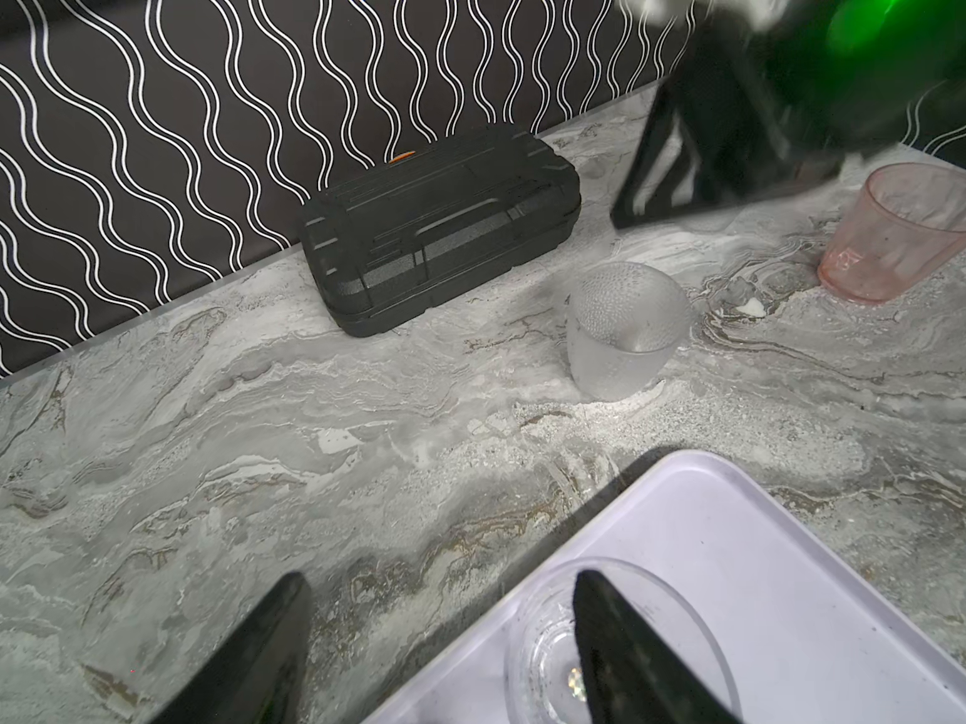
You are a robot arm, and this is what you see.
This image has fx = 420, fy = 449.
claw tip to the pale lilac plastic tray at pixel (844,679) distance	26.1 cm
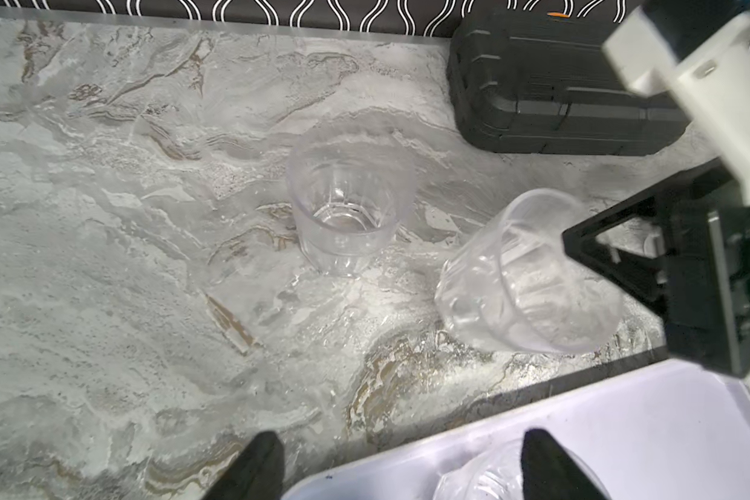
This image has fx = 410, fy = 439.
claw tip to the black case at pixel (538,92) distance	34.2 cm
